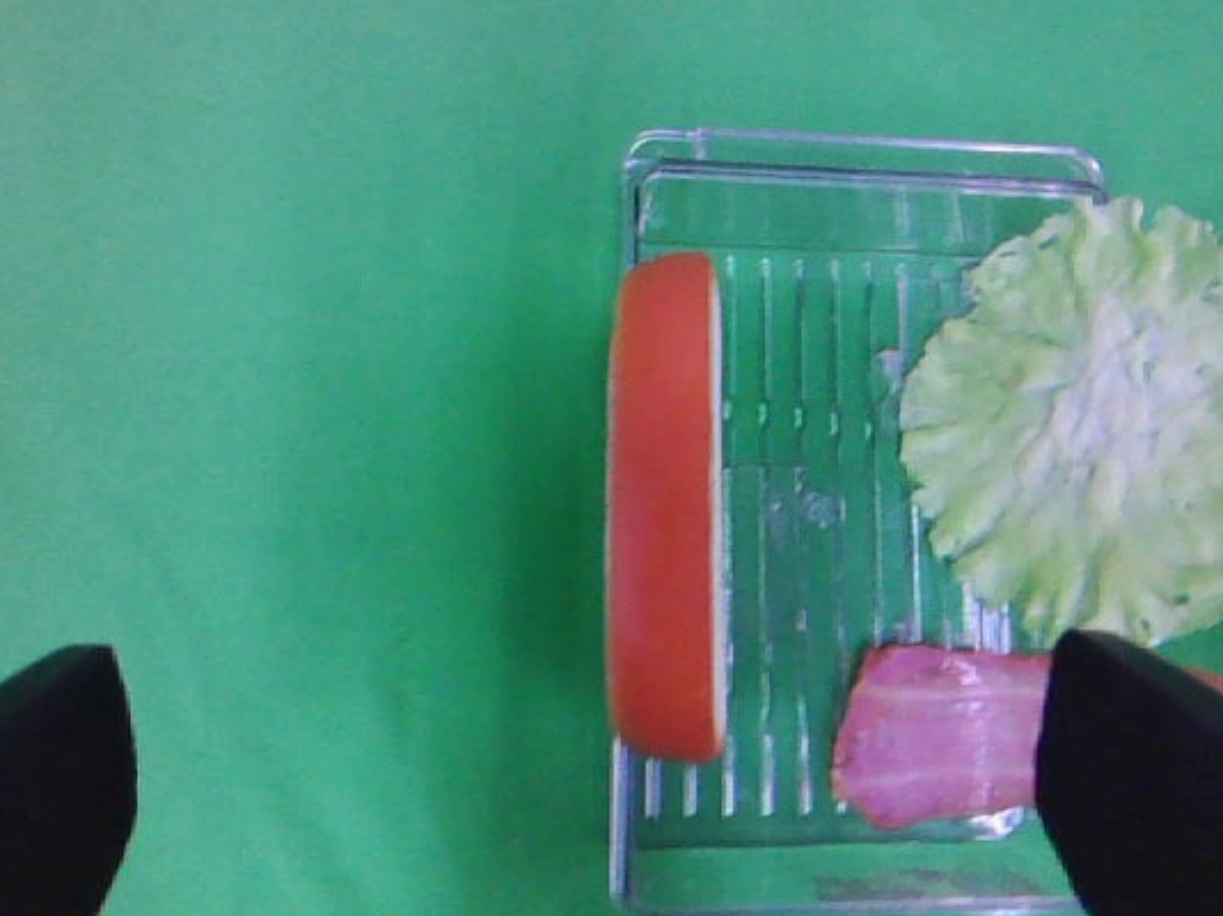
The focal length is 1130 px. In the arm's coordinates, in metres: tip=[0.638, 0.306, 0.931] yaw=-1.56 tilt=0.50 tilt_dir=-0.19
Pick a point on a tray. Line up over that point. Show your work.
Tray: pixel (843, 241)
Where the gripper would land: (494, 619)
Offset right in the image ≈ 0.104 m
Offset up in the image ≈ 0.114 m
Image right, in the arm's axes = (cos(yaw), sin(yaw)) = (cos(-1.56), sin(-1.56)) = (0.011, -1.000)
Image up, in the arm's axes = (-sin(yaw), cos(yaw)) = (1.000, 0.011)
Move = offset right × image right + offset up × image up = 0.104 × (0.011, -1.000) + 0.114 × (1.000, 0.011) = (0.115, -0.103) m
New position = tip + move = (0.638, 0.306) + (0.115, -0.103) = (0.753, 0.203) m
Distance to move = √(0.115² + (-0.103)²) = 0.154 m
Already lined up (within 0.02 m)? 0.154 ≥ 0.02, so no
